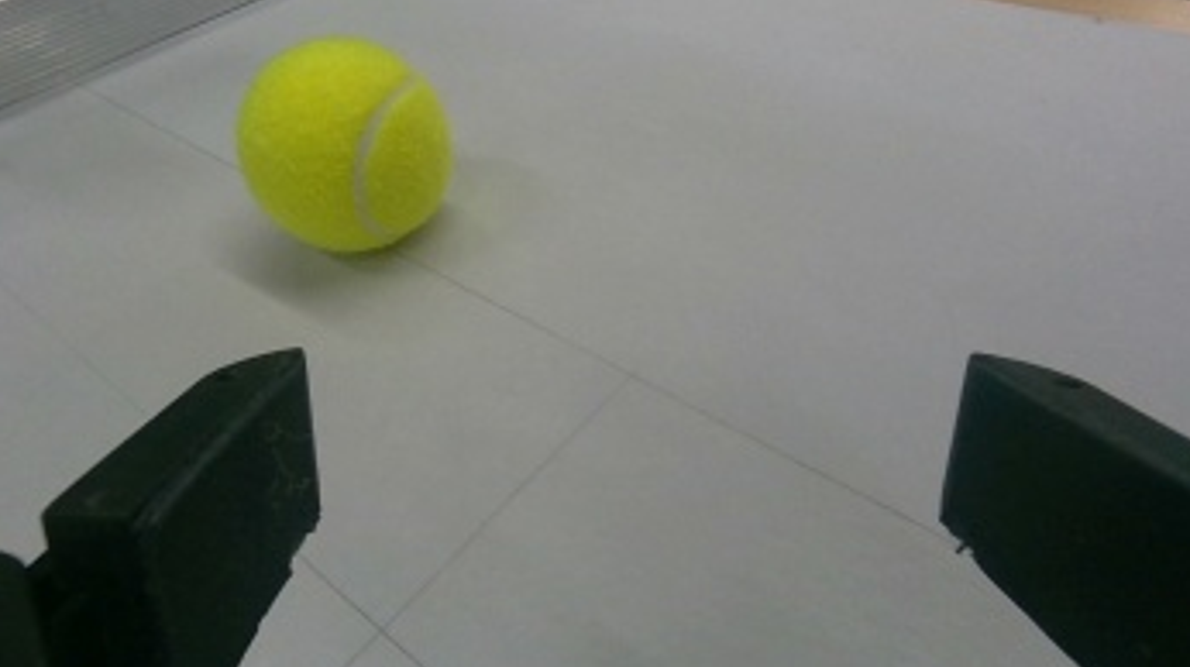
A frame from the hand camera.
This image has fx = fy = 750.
9 cm: is the tennis ball at <338, 122> wider than that?
1: No 2: Yes
=> 1: No
Guess how far the tennis ball at <338, 122> is from the lens.
1: 21.3 cm 2: 14.3 cm 3: 9.6 cm
=> 1: 21.3 cm
